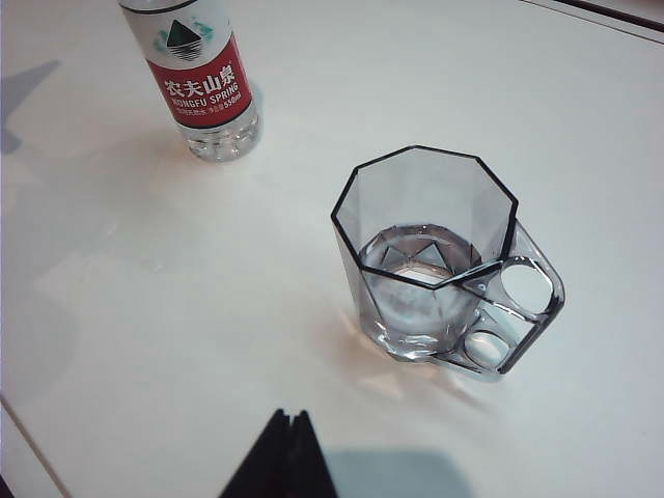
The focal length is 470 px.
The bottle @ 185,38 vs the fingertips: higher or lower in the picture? higher
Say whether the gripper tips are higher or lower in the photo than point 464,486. higher
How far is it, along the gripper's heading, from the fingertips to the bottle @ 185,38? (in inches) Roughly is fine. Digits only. 10
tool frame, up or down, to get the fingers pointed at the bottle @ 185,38 up
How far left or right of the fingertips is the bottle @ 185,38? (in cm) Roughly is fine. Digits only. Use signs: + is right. -9
